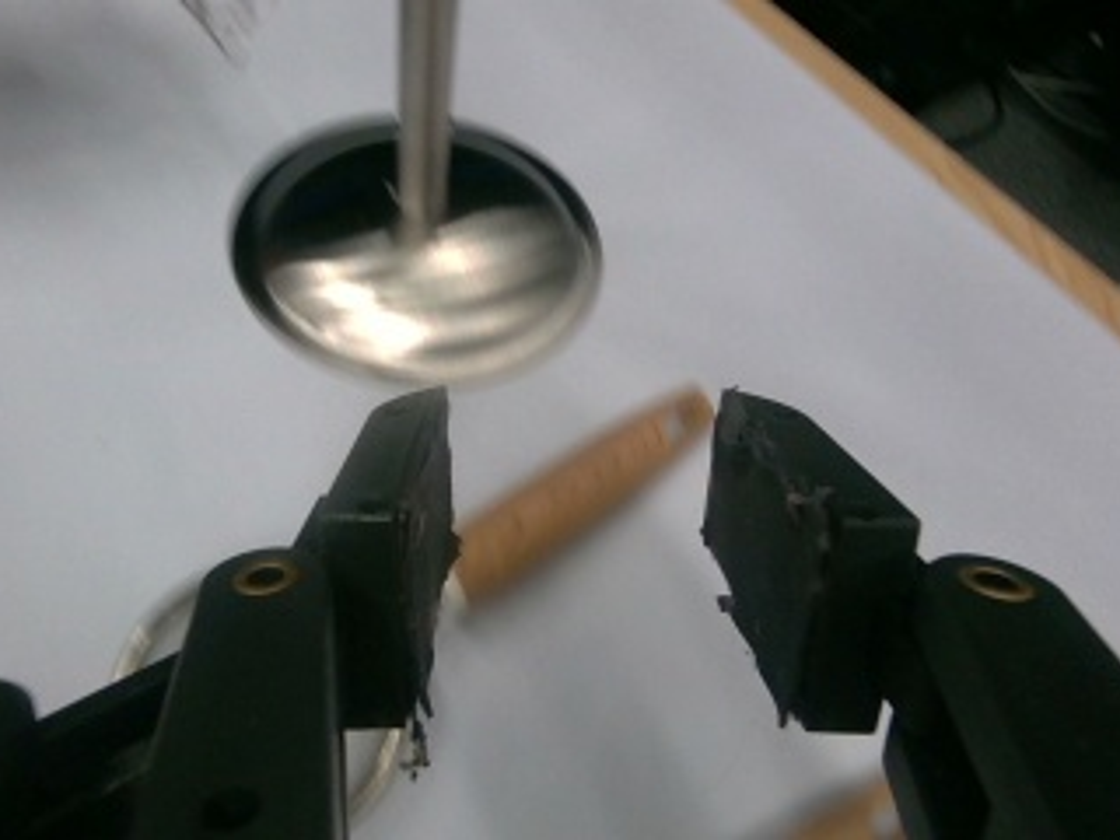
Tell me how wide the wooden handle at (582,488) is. 2.1cm
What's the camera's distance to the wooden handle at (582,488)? 23.2cm
